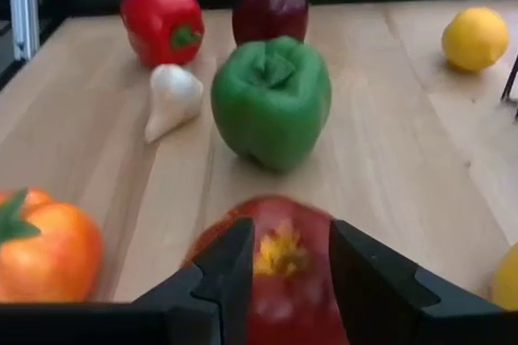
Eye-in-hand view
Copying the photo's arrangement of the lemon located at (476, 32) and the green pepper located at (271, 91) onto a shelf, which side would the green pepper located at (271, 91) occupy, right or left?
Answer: left
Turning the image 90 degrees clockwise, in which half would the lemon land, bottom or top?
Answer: bottom
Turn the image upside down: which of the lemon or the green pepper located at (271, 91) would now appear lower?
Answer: the lemon
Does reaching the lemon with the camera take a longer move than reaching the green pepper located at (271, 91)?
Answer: yes
